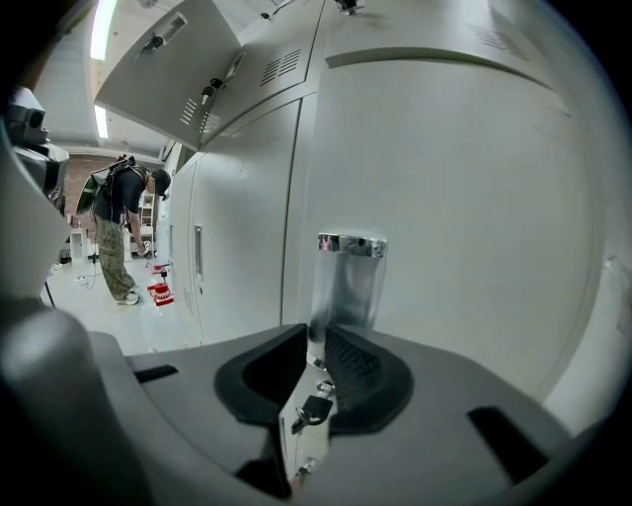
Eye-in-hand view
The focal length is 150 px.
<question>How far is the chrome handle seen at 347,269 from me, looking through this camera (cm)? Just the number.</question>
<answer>11</answer>
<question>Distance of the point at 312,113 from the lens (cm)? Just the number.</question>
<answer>11</answer>
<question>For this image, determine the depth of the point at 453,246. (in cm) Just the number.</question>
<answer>7</answer>
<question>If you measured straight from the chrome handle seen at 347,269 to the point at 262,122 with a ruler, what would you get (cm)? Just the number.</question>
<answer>19</answer>
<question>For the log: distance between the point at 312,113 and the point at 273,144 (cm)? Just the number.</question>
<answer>5</answer>
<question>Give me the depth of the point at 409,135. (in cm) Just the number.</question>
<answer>8</answer>
